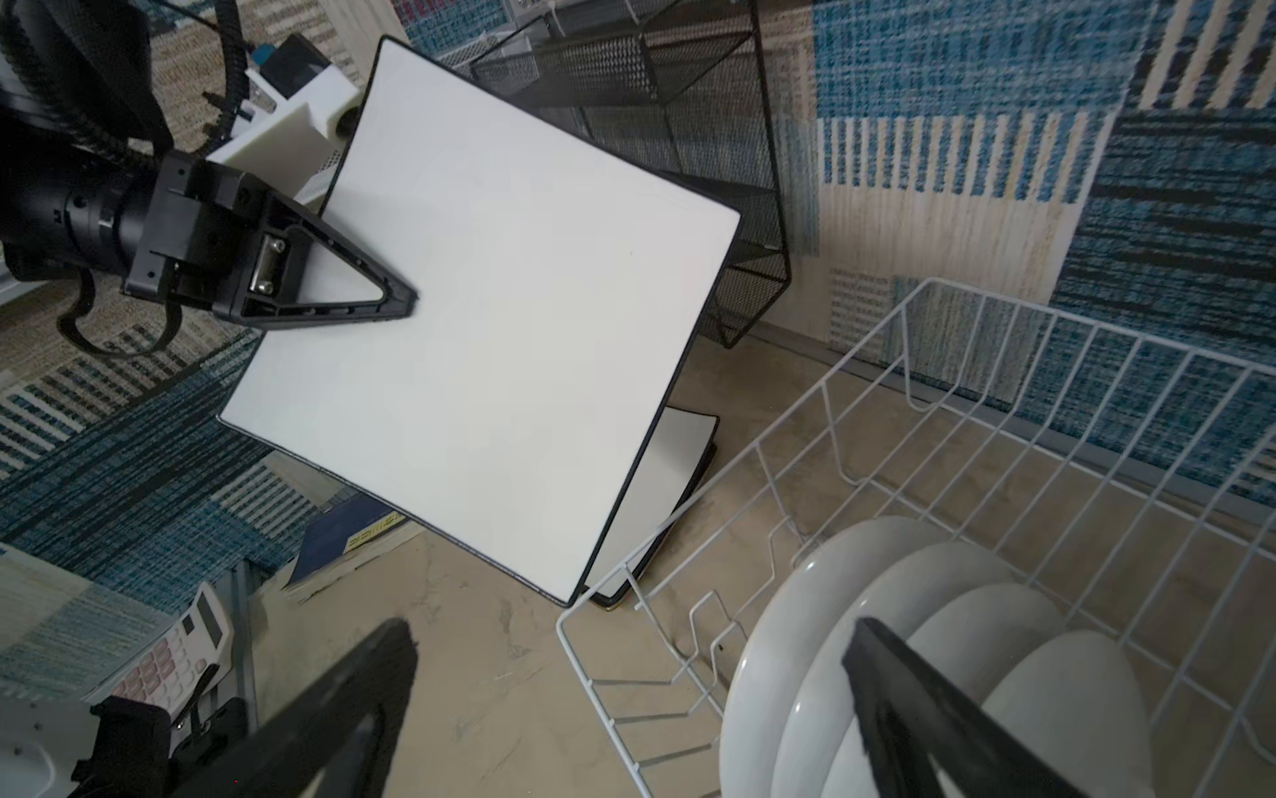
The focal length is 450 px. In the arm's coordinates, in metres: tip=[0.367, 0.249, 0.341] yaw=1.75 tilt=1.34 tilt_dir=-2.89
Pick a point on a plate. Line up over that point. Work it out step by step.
Plate: at (835, 574)
Spot straight below the gripper: below the picture
Offset right in the picture ~ 0.067 m
Offset up in the picture ~ 0.075 m
Picture right, in the arm's axes = (cos(yaw), sin(yaw)) = (cos(1.75), sin(1.75)) = (-0.178, 0.984)
Picture up, in the arm's axes = (-sin(yaw), cos(yaw)) = (-0.984, -0.178)
Move = offset right * picture right + offset up * picture up = 0.067 * (-0.178, 0.984) + 0.075 * (-0.984, -0.178) = (-0.086, 0.053) m
Target = tip + move = (0.367, 0.249) + (-0.086, 0.053) = (0.281, 0.302) m
Distance to move = sqrt((-0.086)**2 + 0.053**2) = 0.101 m
Already lined up (within 0.02 m)? 0.101 >= 0.02, so no
